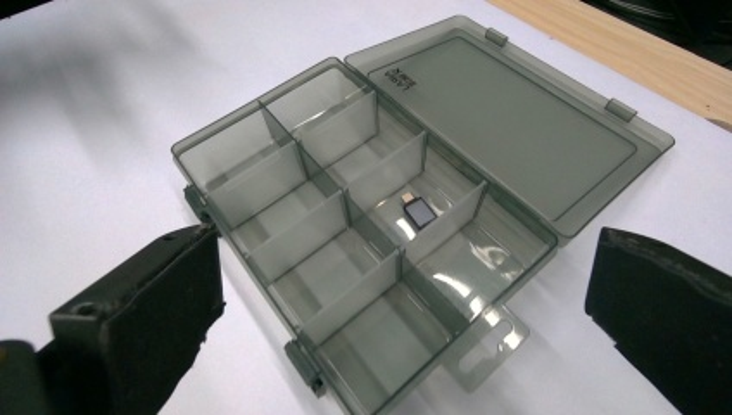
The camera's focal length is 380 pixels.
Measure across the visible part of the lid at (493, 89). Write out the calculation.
Real size ≈ 19.7 cm
Opposite edges: (419, 31), (621, 190)
Size in pixels = √((621 − 419)² + (190 − 31)²) = 257 px
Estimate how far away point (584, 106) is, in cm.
27.7
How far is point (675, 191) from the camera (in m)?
0.240
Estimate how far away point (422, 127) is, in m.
0.232
